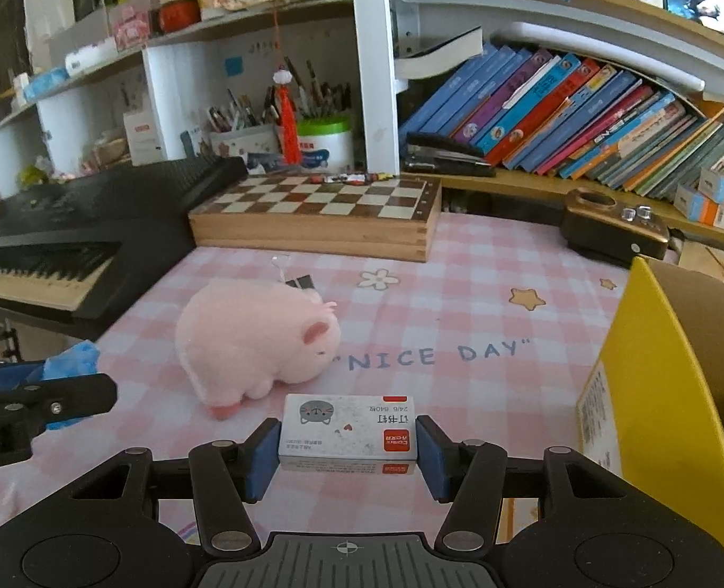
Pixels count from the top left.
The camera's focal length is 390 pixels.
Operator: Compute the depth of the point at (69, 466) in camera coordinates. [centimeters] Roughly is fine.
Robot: 20 cm.
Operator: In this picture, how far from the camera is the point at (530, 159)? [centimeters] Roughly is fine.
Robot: 52 cm.
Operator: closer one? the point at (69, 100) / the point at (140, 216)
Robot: The point at (140, 216).
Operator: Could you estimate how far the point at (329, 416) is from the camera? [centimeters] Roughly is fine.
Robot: 13 cm.
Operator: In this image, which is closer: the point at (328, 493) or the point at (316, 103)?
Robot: The point at (328, 493).
